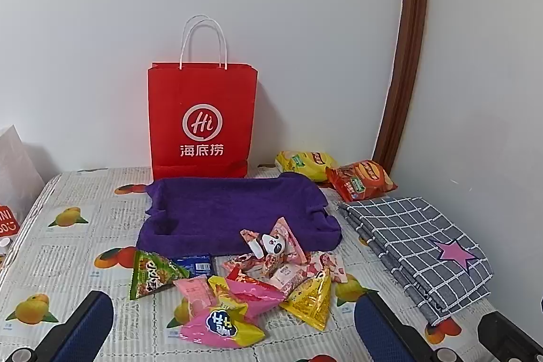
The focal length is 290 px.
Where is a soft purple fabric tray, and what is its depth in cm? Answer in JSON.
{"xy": [196, 214], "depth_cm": 56.5}
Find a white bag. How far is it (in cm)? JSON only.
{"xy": [1, 184], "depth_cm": 51.2}
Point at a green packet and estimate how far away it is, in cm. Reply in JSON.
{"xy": [156, 271], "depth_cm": 38.6}
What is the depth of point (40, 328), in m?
0.309
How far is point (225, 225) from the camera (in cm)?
54.2
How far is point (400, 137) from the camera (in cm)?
78.2
